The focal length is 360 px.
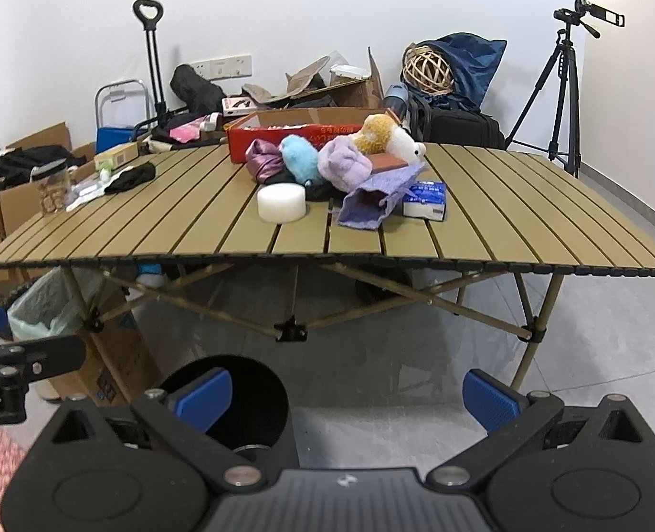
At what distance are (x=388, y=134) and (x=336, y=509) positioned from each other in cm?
58.0

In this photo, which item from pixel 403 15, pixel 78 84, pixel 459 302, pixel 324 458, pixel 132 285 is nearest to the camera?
pixel 132 285

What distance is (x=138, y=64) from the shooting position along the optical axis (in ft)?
3.917

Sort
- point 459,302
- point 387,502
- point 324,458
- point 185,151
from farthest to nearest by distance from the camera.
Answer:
1. point 459,302
2. point 185,151
3. point 324,458
4. point 387,502

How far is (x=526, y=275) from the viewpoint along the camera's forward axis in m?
1.187

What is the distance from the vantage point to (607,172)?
6.970 ft

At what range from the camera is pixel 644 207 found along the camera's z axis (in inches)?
68.10

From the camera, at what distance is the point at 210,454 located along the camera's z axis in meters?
0.061

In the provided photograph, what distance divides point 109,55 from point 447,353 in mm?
1786

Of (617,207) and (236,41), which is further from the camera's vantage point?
(617,207)

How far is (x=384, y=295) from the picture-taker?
1019mm

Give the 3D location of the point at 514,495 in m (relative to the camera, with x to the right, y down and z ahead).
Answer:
(0.031, 0.038, 0.043)

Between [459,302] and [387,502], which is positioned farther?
[459,302]

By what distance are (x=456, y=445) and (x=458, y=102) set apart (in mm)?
1045

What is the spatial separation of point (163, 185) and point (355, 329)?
0.638m

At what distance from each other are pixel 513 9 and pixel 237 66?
3.744ft

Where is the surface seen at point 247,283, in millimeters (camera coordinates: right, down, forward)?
(-274, 58, 1195)

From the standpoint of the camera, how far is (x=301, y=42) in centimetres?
117.8

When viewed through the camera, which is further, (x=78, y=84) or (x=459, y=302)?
(x=78, y=84)

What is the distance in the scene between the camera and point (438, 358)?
2.884ft

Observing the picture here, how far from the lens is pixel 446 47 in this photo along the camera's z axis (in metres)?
1.017

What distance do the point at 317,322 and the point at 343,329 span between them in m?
0.469

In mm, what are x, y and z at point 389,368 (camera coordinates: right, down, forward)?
(156, 257, 858)
